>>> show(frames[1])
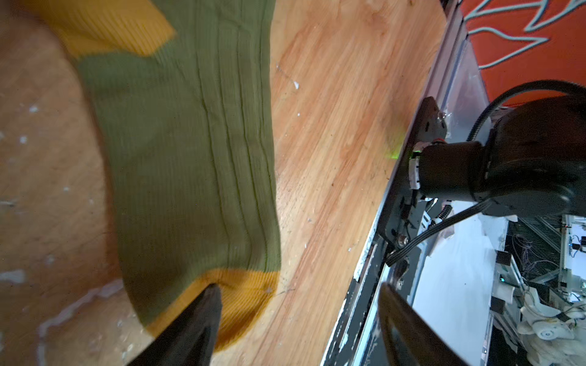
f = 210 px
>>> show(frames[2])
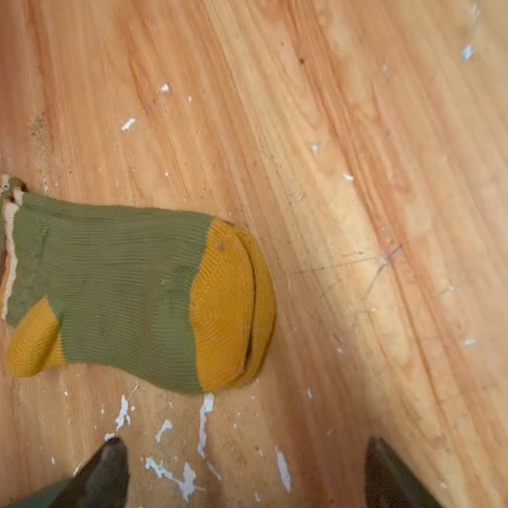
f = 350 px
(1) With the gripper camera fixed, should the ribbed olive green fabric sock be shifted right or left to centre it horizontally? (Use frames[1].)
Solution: right
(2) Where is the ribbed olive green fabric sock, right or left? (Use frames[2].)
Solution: left
